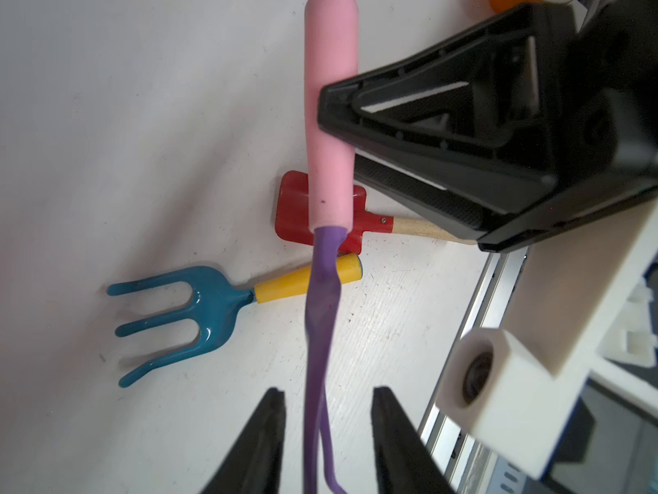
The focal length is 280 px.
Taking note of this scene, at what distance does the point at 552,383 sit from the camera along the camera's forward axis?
0.076 m

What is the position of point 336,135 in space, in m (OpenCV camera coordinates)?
(0.003, -0.039, 0.103)

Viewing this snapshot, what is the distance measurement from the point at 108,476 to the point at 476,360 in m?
0.295

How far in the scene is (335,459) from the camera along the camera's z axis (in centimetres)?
26.3

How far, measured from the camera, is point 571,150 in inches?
3.04

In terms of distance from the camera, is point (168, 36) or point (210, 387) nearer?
point (210, 387)

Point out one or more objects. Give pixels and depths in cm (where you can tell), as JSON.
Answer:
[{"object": "red wooden-handled shovel", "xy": [295, 210]}, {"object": "blue-yellow fork", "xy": [179, 317], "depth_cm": 24.5}]

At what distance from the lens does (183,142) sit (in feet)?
0.871

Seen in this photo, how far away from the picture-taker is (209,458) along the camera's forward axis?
243mm

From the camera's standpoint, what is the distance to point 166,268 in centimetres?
25.1

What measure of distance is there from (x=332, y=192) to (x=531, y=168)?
0.210 ft

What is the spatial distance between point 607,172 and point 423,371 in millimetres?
264

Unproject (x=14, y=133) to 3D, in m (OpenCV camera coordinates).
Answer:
(-0.272, -0.092, 0.238)

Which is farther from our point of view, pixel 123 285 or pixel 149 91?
pixel 149 91

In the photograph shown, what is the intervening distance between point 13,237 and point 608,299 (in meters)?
0.372

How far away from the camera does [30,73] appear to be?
0.804 ft

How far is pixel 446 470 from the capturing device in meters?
0.283

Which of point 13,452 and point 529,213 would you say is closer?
point 529,213
